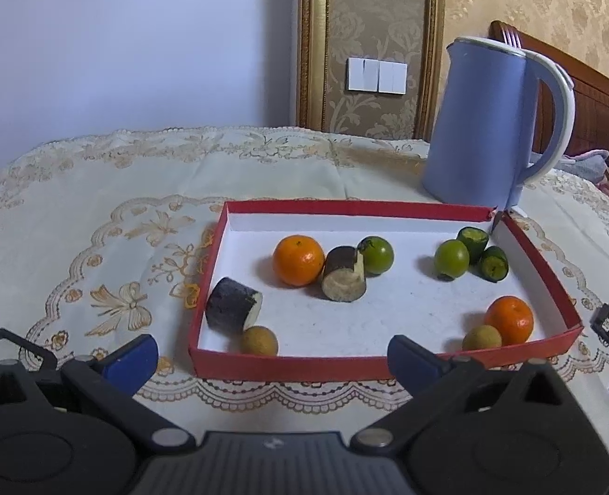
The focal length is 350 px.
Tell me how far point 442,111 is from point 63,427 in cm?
49.9

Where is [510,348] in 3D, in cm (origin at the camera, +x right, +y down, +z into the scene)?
(14.9, 7.0, 21.0)

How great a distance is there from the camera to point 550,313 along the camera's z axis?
0.267 m

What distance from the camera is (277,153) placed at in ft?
1.812

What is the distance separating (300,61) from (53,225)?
693 millimetres

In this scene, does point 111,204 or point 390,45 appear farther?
point 390,45

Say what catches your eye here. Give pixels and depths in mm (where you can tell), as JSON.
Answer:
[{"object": "small tan fruit", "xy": [260, 342], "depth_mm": 217}, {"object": "lace cloth", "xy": [64, 238]}, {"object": "green fruit", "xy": [377, 255], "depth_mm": 296}, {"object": "red-walled tray", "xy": [284, 369], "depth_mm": 206}, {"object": "blue electric kettle", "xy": [489, 126], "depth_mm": 371}]

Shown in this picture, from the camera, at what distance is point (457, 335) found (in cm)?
26.0

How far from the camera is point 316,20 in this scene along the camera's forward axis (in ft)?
2.393

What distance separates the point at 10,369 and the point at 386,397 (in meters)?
0.212

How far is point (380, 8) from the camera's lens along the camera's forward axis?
0.745 m

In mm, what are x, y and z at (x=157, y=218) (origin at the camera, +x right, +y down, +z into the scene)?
(-168, -34, 375)

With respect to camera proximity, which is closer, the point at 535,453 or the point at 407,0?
the point at 535,453

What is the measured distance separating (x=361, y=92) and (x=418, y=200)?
0.548 meters

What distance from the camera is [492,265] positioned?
306 mm

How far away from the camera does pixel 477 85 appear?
35.9 cm

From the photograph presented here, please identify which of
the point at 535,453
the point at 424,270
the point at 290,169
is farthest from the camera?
the point at 290,169

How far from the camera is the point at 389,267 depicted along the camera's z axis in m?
0.308
